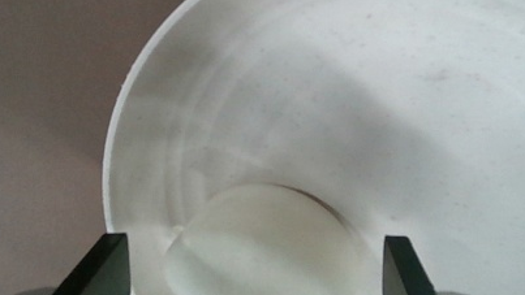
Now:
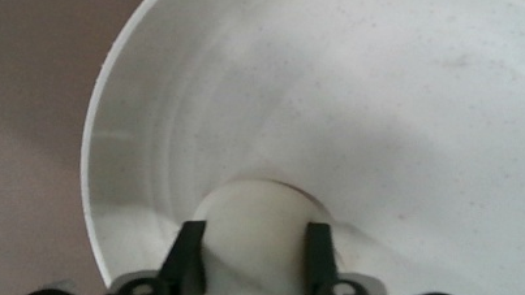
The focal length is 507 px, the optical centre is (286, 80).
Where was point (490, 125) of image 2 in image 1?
[469, 132]
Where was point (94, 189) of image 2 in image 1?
[115, 196]
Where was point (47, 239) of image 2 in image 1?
[69, 246]
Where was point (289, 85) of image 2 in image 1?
[289, 99]
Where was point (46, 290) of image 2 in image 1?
on the gripper
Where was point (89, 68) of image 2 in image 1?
[108, 87]
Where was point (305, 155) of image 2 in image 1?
[305, 162]
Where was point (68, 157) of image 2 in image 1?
[89, 170]
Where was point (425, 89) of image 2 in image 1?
[410, 100]
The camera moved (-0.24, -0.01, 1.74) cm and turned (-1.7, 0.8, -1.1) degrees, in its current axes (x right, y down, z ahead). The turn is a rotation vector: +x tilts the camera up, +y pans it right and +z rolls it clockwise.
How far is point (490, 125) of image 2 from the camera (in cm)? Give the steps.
Match in image 1: (469, 132)
Lens distortion: small
With the camera's turn undone = (469, 132) rotated by (1.7, -0.8, 1.1) degrees = (460, 120)
Parallax in x = 460 - 490 = -30 px
Pixels from centre = 460 - 286 = 174 px
Depth = (focal length * move right - pixels from centre * move ahead) / parallax = (507 * (-0.24) - 174 * 1.74) / (-30) = (-121.68 - 302.76) / (-30) = -424.44 / (-30) = 14.1 cm
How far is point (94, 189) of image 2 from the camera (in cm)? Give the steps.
Match in image 1: (115, 196)
Lens distortion: small
With the camera's turn undone = (115, 196) rotated by (1.7, -0.8, 1.1) degrees = (106, 177)
Parallax in x = 106 - 94 = 12 px
Pixels from centre = 106 - 286 = -180 px
Depth = (focal length * move right - pixels from centre * move ahead) / parallax = (507 * (-0.24) - (-180) * 1.74) / 12 = (-121.68 - (-313.2)) / 12 = 191.52 / 12 = 16.0 cm
